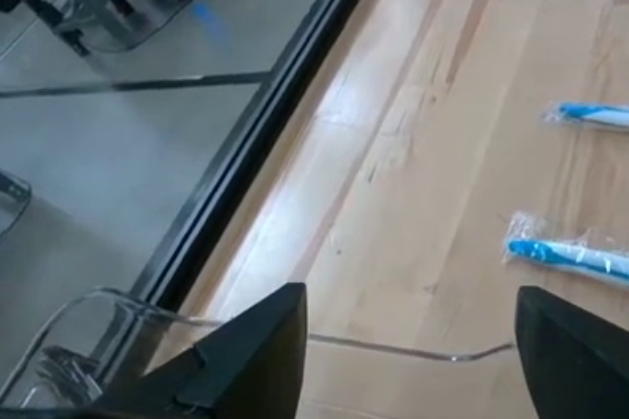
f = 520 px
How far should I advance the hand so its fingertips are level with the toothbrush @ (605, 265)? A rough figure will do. approximately 12 cm
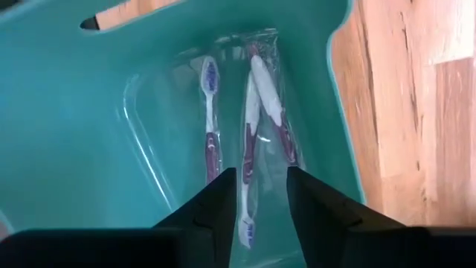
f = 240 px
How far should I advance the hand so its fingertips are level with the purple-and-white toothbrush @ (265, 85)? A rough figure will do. approximately 10 cm
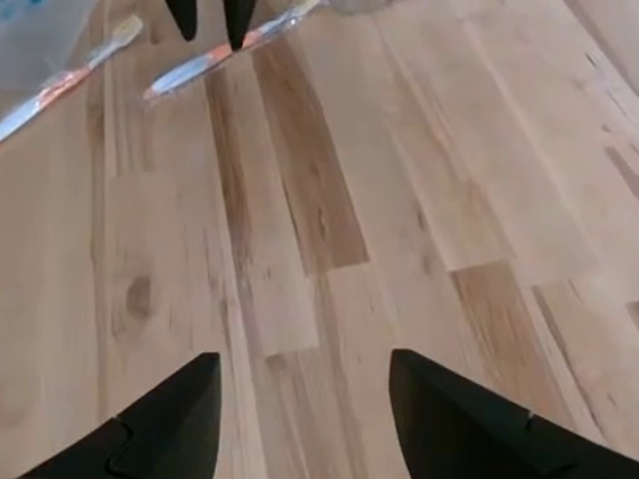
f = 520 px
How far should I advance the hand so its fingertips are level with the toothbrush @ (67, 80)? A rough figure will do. approximately 39 cm
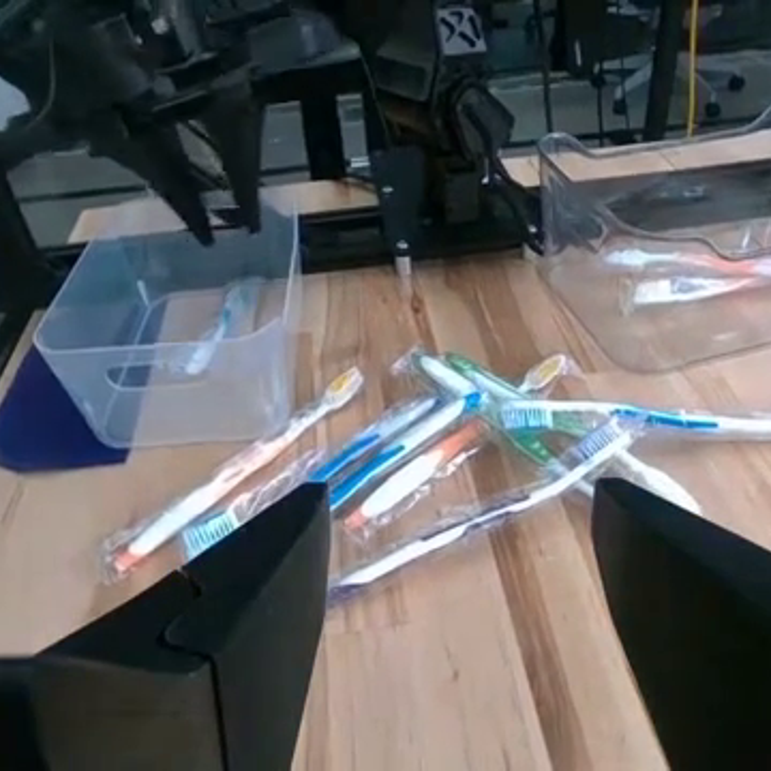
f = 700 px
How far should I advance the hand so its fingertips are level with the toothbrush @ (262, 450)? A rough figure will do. approximately 28 cm
